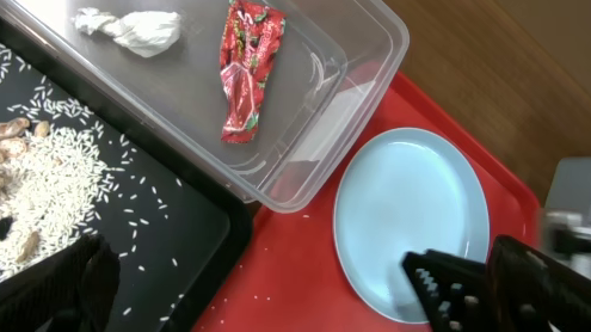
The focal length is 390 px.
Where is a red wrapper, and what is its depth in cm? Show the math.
Pixel: (256, 23)
Opposite edges: (228, 141), (260, 3)
Apparent size = sqrt((260 - 228)**2 + (141 - 3)**2) = 142 px
Actual size ~ 13.4 cm
Depth = focal length * actual size / apparent size = 390 * 13.4 / 142 = 36.8 cm
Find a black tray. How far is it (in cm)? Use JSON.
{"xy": [202, 237], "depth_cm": 31.8}
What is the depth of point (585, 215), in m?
0.430
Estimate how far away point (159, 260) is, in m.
0.303
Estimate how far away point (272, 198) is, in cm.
26.6
